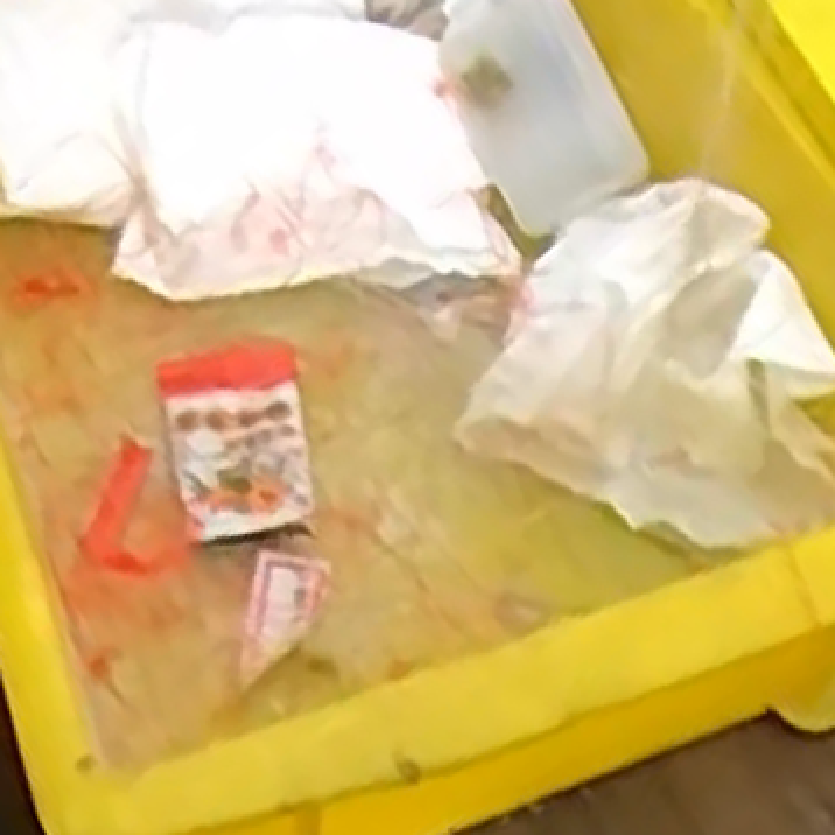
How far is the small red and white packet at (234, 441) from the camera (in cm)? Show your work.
Endpoints: (222, 346), (256, 537)
Real size ≈ 4.1 cm
Size in pixels = √((256 - 222)² + (537 - 346)²) = 194 px
Focal length ≈ 1740 px
Depth = focal length · real size / size in pixels = 1740 · 4.1 / 194 = 36.8 cm
